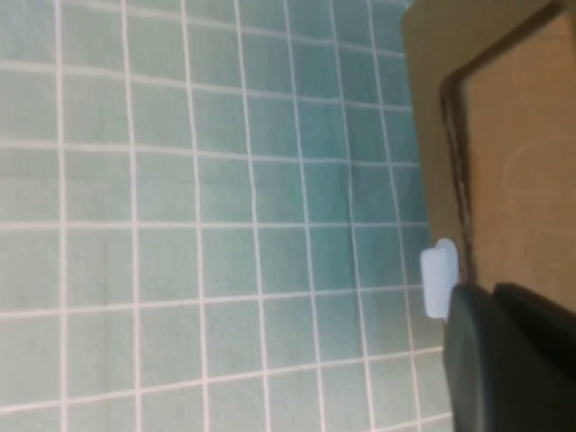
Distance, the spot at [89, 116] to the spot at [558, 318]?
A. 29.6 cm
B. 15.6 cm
A

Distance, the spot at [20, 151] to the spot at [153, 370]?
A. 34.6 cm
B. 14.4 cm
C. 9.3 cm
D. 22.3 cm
B

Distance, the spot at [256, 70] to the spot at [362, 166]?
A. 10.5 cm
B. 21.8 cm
A

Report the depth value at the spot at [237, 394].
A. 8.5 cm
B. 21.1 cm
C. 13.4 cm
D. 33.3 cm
D

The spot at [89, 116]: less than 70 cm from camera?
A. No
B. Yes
B

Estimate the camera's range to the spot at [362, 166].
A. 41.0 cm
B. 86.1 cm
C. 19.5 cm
A

